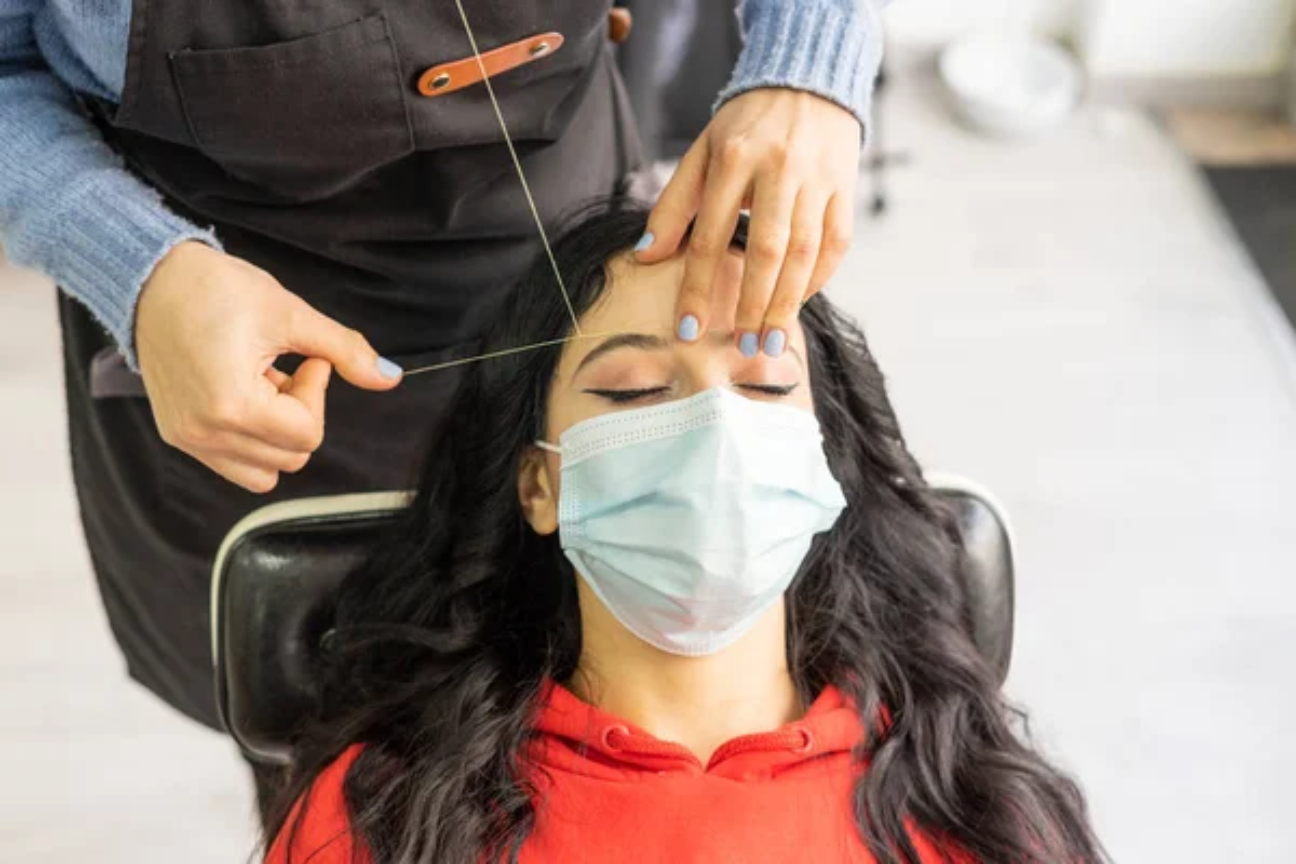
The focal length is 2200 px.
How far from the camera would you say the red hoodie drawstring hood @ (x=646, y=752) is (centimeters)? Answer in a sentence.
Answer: The range from the camera to the red hoodie drawstring hood @ (x=646, y=752) is 115.4 centimeters.
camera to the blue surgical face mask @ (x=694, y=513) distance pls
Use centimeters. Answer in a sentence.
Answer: The z-distance from the camera to the blue surgical face mask @ (x=694, y=513) is 108.8 centimeters.
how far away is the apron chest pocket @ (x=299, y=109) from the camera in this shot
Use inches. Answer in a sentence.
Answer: The camera sees the apron chest pocket @ (x=299, y=109) at a depth of 42.8 inches.
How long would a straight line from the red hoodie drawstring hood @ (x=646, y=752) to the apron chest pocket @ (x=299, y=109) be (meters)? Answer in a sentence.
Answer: Measured in 3D, the distance from the red hoodie drawstring hood @ (x=646, y=752) to the apron chest pocket @ (x=299, y=109) is 0.376 meters.
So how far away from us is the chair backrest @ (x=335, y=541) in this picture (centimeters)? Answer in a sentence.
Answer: The distance between the lens and the chair backrest @ (x=335, y=541) is 123.8 centimeters.
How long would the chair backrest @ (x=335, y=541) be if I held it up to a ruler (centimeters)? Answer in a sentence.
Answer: The overall length of the chair backrest @ (x=335, y=541) works out to 44.8 centimeters.
